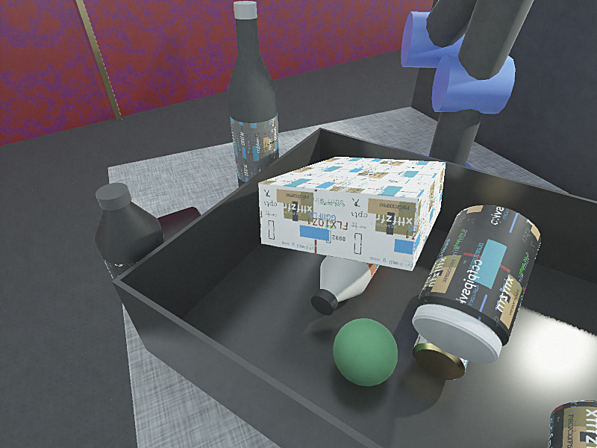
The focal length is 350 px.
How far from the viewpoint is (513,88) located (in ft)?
2.34

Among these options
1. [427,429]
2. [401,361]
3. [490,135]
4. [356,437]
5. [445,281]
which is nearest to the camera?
[356,437]

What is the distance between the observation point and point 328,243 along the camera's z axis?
0.34 m

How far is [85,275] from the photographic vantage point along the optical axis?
1.38m

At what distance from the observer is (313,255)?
1.725ft

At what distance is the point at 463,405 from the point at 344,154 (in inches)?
15.37

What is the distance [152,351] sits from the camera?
39.8cm

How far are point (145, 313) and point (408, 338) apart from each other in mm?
294

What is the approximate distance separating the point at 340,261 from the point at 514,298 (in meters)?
0.19

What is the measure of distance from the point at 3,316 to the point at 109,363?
0.47m

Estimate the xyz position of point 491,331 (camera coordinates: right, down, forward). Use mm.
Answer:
(159, 88, 291)

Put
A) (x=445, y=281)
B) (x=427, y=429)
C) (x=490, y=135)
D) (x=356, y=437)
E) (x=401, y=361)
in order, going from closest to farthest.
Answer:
(x=356, y=437) < (x=445, y=281) < (x=427, y=429) < (x=401, y=361) < (x=490, y=135)

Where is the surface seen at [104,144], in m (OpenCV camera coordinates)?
(-1.214, -0.496, 2.205)

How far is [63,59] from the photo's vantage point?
2.16m

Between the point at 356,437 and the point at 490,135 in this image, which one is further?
the point at 490,135

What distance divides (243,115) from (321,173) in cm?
19.6

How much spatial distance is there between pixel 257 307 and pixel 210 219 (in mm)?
129

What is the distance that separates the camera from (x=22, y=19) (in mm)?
1956

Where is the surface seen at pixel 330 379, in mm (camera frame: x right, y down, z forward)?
(34, 168, 381)

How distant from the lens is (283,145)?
2.626ft

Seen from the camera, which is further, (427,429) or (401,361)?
(401,361)

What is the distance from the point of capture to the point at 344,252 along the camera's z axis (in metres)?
0.34
